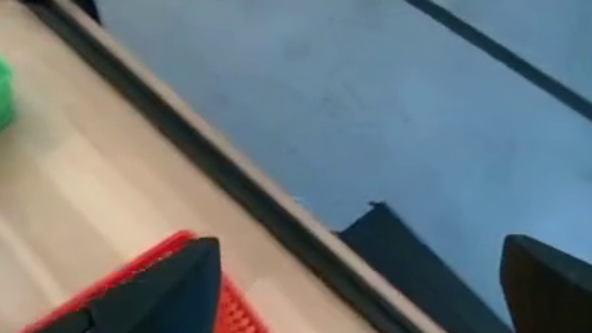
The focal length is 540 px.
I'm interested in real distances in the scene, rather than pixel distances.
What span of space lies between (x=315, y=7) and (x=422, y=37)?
1.210 ft

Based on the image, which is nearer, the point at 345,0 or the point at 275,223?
the point at 275,223

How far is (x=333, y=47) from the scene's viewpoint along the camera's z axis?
67.71 inches

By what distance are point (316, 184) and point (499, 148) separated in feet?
1.82

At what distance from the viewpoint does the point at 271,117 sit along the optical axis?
5.099 feet

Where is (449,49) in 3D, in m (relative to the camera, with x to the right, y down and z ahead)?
(0.502, -0.382, 1.751)

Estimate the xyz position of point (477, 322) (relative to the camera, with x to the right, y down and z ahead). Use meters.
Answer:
(0.259, 0.221, 0.760)

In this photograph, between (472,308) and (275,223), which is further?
(472,308)

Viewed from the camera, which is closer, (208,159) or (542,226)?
(208,159)

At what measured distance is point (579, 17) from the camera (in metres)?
1.88

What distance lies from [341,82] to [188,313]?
1586mm

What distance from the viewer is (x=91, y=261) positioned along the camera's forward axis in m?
0.44

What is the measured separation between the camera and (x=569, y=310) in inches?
3.20

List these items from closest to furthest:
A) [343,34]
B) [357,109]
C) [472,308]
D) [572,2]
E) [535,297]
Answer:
1. [535,297]
2. [472,308]
3. [357,109]
4. [343,34]
5. [572,2]

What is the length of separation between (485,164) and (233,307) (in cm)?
128.0

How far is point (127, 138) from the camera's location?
501 millimetres

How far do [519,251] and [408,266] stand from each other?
28.32 inches

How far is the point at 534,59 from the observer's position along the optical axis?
175.3 centimetres

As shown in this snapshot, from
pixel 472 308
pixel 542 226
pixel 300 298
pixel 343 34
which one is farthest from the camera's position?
pixel 343 34

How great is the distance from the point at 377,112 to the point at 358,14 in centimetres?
41.4

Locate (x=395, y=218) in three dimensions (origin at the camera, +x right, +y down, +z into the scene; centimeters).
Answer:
(15.8, 8.1, 84.8)

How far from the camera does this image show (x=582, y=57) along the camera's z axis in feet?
5.82

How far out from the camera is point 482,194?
4.801 feet
